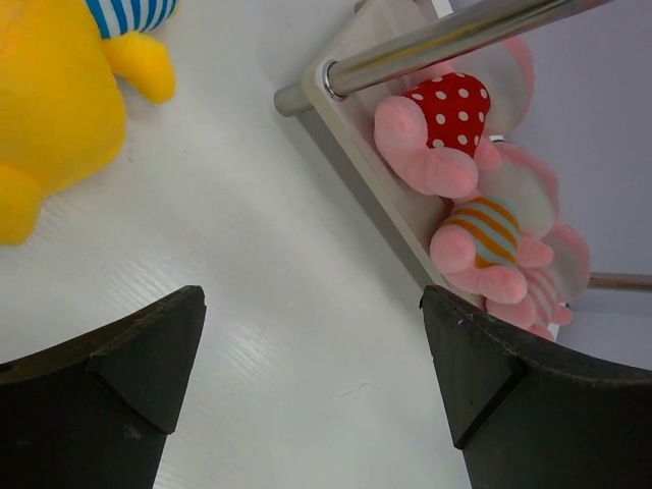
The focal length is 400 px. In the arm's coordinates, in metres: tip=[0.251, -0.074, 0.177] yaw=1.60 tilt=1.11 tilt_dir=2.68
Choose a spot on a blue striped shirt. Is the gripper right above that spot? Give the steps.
Blue striped shirt: pixel (118, 17)
Spot straight below the gripper: (147, 278)
Gap right in the image: about -0.039 m
Gap up in the image: about 0.134 m
Image right, in the arm's axes = (cos(yaw), sin(yaw)) = (cos(1.60), sin(1.60)) = (-0.029, 1.000)
Image up, in the arm's axes = (-sin(yaw), cos(yaw)) = (-1.000, -0.029)
Move = gap right * image right + gap up * image up = -0.039 * (-0.029, 1.000) + 0.134 * (-1.000, -0.029) = (-0.133, -0.043) m
Target = tip + move = (0.251, -0.074) + (-0.133, -0.043) = (0.118, -0.117) m
Length of the move = sqrt((-0.133)^2 + (-0.043)^2) = 0.140 m
Lined up (within 0.02 m)? 0.140 >= 0.02, so no
